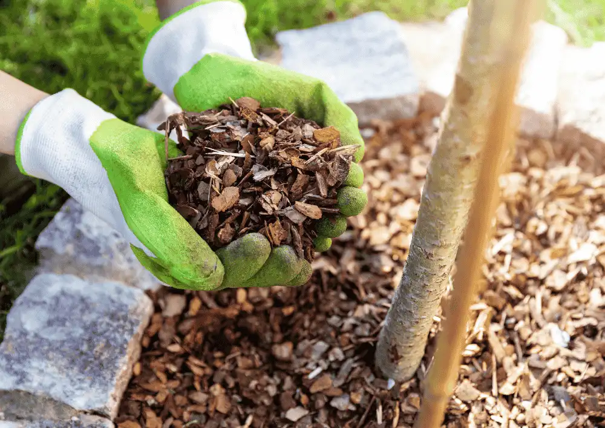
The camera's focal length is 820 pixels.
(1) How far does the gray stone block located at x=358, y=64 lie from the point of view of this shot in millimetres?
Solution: 954 mm
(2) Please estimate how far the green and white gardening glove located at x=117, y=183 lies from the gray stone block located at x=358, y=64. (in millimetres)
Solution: 411 mm
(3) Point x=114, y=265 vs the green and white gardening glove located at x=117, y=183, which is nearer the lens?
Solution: the green and white gardening glove located at x=117, y=183
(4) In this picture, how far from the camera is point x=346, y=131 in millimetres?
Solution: 694 mm
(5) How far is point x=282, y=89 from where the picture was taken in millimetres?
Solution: 708 mm
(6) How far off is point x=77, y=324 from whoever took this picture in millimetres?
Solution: 725 mm
